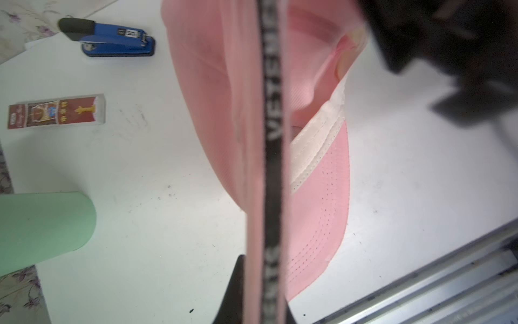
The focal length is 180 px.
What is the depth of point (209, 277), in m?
0.322
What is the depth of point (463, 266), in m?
0.298
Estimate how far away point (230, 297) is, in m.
0.066
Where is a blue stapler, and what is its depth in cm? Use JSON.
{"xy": [105, 39], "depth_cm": 34.1}
